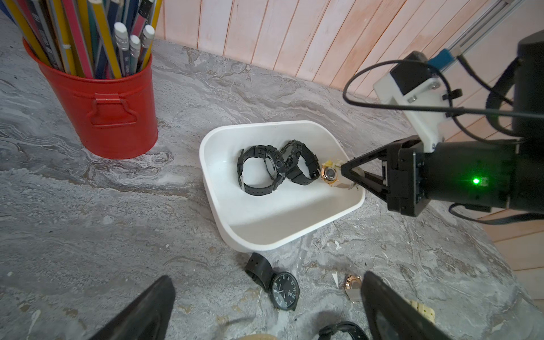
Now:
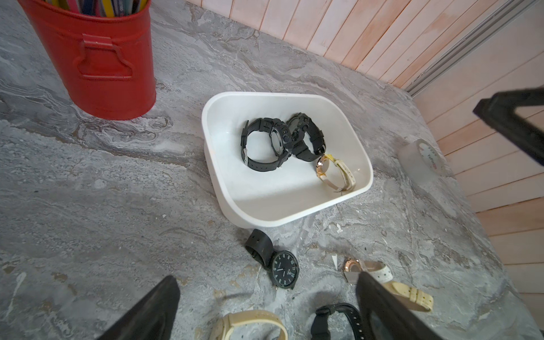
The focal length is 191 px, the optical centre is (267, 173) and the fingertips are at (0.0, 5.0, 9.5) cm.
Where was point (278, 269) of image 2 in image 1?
[278, 291]
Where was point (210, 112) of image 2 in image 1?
[207, 146]
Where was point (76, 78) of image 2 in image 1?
[88, 128]
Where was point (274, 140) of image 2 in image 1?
[269, 165]
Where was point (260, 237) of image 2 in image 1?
[258, 260]
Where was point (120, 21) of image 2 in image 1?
[126, 80]
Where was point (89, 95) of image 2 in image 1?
[98, 141]
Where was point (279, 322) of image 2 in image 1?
out of view
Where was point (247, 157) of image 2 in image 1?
[244, 183]
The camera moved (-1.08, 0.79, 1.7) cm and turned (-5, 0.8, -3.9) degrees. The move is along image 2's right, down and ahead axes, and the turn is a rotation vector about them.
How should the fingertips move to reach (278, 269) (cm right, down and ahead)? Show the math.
Match in image 1: (278, 291)
Lens distortion: small, but non-square pixels can throw off triangulation
Depth ~ 22.9 cm
Right of the camera ~ 1.3 cm
Down from the camera ~ 10.8 cm
From the fingertips = (right, down, depth) - fingertips = (1.3, 10.8, 22.9) - (0.0, 5.0, 9.5) = (1.3, 5.8, 13.4) cm
Between the fingers? no
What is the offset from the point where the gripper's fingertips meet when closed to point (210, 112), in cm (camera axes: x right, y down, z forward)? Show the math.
Match in image 1: (207, 146)
Lens distortion: small, but non-square pixels can throw off triangulation
Depth ~ 22.0 cm
Right of the camera ~ -6.5 cm
Down from the camera ~ -6.6 cm
From the fingertips = (right, down, depth) - fingertips = (-6.5, -6.6, 22.0) - (0.0, 5.0, 9.5) = (-6.5, -11.6, 12.5) cm
Between the fingers? no
